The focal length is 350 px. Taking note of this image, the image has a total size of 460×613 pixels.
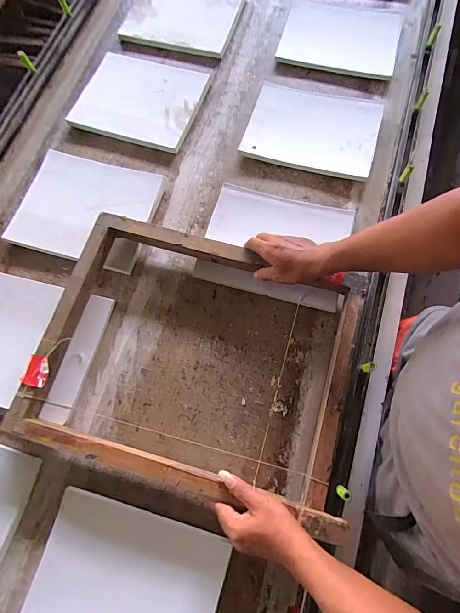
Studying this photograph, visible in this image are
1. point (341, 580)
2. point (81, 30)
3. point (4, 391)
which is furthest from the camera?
point (81, 30)

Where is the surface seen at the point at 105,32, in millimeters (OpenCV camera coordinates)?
(-295, -653, 832)

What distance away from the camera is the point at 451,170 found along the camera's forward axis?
4.702 feet

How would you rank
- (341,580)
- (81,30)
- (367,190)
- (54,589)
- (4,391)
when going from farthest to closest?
1. (81,30)
2. (367,190)
3. (4,391)
4. (54,589)
5. (341,580)

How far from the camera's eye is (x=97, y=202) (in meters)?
0.72

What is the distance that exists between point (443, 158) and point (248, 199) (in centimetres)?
119.9

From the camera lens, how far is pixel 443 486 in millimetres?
321

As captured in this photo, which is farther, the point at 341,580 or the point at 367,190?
the point at 367,190

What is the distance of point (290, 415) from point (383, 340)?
208mm

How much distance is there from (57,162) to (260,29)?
56.1cm

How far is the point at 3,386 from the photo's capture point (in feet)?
2.00

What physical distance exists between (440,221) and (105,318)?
21.39 inches

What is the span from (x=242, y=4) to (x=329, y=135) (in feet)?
1.40

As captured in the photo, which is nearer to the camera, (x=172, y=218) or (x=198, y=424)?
(x=198, y=424)

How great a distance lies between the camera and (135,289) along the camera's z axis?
0.66 meters

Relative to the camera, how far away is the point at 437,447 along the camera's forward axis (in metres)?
0.33

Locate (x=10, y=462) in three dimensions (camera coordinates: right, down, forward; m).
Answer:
(-0.352, 0.250, 0.578)

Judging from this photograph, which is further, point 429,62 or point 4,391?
point 429,62

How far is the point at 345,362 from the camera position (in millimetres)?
553

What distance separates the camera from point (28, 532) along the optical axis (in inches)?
22.06

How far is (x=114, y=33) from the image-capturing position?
826 millimetres

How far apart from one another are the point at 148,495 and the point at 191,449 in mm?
99

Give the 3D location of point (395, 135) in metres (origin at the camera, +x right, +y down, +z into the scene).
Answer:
(0.358, -0.368, 0.730)
